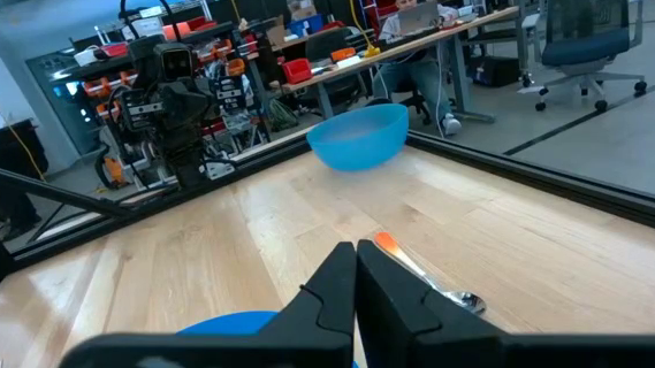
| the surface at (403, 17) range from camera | 272.2cm |
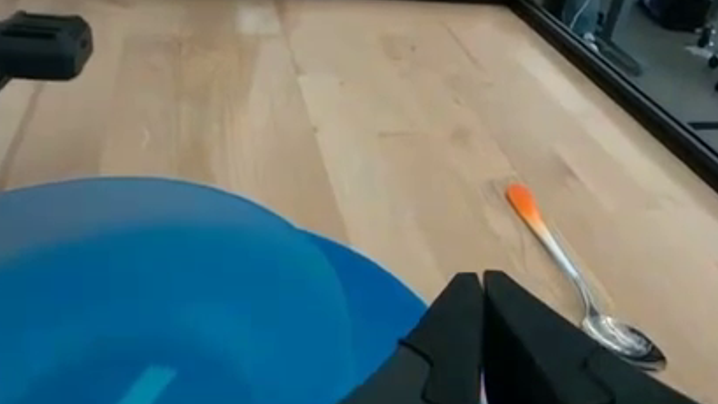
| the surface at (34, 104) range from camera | 41.9cm |
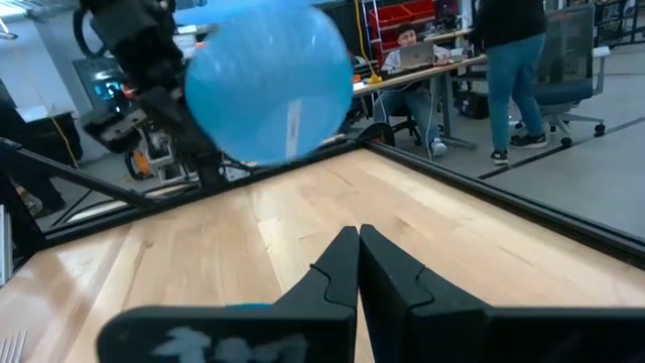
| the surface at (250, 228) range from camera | 53.5cm |
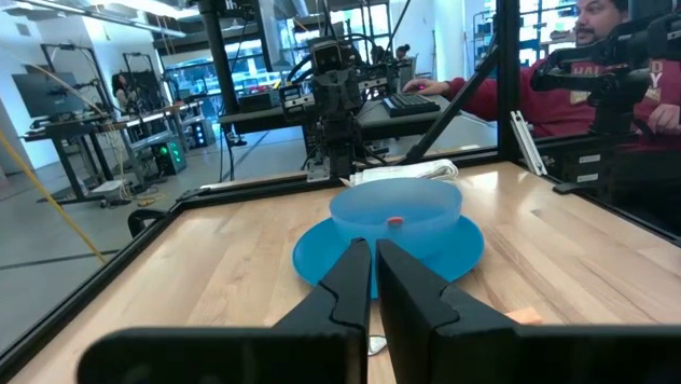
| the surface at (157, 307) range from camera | 43.3cm |
